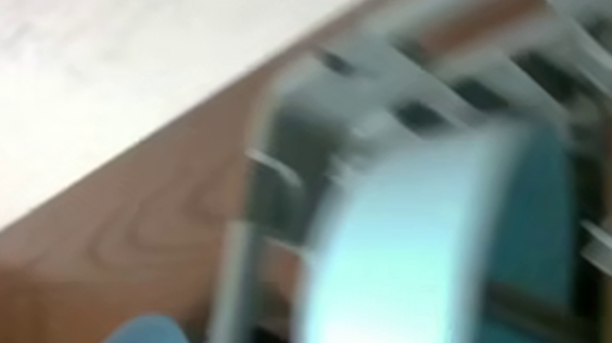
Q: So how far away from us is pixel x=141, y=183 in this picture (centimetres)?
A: 68.5 centimetres from the camera.
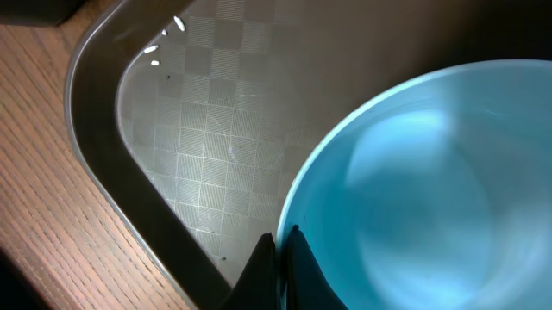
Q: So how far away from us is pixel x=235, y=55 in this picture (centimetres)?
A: 12.4 centimetres from the camera.
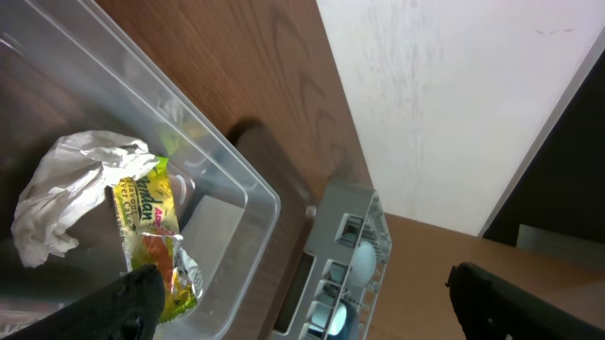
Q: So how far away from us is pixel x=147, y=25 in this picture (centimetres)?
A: 24.2 centimetres from the camera.
